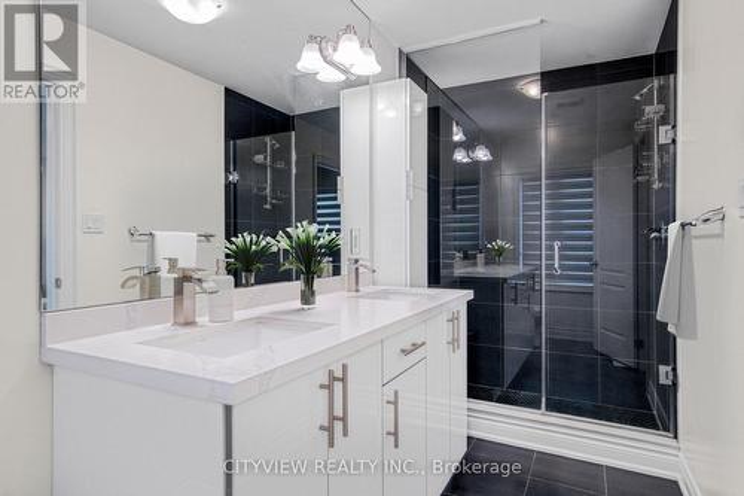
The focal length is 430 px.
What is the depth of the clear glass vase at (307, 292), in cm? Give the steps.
Opposite edges: (308, 274), (308, 307)
Physical size ≈ 13.6 cm
Size in the image = 307 - 274 = 33 px
Distance from the camera = focal length × physical size / size in the image = 430 × 13.6 / 33 = 177.2 cm
